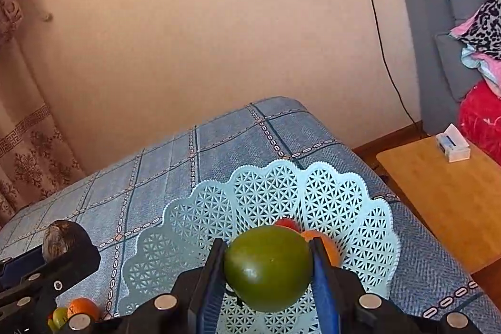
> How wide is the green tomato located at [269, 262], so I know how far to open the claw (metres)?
0.033 m
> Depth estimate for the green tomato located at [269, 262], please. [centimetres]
10.0 cm
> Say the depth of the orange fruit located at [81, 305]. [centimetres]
24.4 cm
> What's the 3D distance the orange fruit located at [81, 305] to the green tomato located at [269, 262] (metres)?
0.271 m
